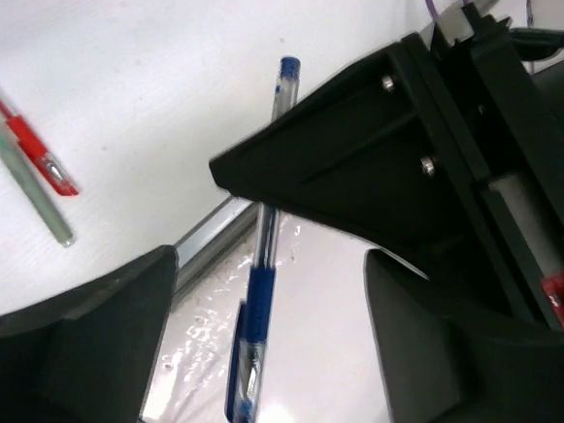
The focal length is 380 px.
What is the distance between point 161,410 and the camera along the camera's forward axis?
15.39 inches

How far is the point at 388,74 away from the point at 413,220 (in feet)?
0.149

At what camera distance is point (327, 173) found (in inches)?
5.01

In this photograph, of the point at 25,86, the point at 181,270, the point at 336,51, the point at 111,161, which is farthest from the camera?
the point at 336,51

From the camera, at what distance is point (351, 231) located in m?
0.124

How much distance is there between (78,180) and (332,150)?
23.4 cm

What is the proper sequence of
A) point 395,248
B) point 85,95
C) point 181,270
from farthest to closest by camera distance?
point 181,270
point 85,95
point 395,248

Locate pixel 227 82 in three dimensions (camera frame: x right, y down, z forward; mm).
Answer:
(-49, -116, 340)

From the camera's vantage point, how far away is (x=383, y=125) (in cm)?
12.0

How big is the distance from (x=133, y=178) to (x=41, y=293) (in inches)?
4.43

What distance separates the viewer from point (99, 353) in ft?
0.287

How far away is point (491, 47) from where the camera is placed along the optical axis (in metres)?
0.094

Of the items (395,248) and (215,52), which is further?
(215,52)

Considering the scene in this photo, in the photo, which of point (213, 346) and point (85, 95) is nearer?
point (85, 95)

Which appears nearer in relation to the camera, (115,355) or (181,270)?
(115,355)

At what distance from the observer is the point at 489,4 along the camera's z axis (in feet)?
1.860

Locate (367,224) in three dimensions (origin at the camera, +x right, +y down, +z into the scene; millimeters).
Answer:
(28, 4, 123)

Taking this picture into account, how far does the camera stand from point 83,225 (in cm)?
29.7

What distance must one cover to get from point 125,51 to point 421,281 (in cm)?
27.6

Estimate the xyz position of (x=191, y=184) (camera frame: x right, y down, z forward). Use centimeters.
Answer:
(-8.2, -2.4, 34.5)

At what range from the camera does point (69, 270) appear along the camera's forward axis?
0.299m

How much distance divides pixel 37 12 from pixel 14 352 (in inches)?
10.50

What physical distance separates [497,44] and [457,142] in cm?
2.5
